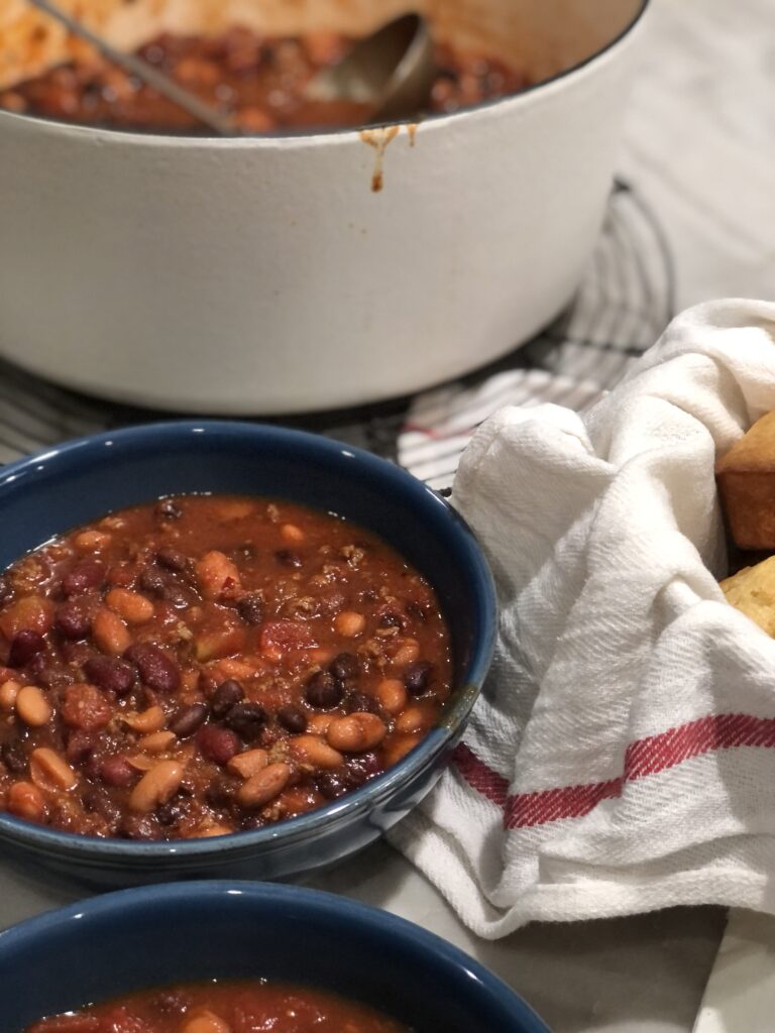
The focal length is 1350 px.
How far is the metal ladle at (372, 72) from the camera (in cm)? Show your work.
Opposite edges: (313, 80), (434, 79)
True size: about 6.0 cm
Apparent size = sqrt((434 - 313)^2 + (80 - 79)^2) = 121 px
Depth = focal length * true size / apparent size = 1350 * 6.0 / 121 = 66.9 cm
